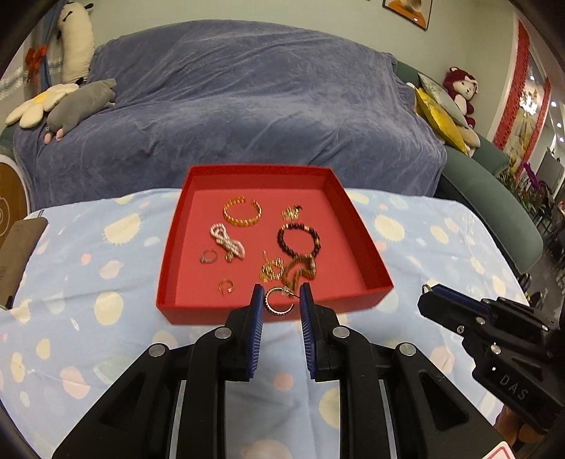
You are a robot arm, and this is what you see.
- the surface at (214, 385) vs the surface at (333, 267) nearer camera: surface at (214, 385)
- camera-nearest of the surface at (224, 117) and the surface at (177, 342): surface at (177, 342)
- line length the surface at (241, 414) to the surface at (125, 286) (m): 0.194
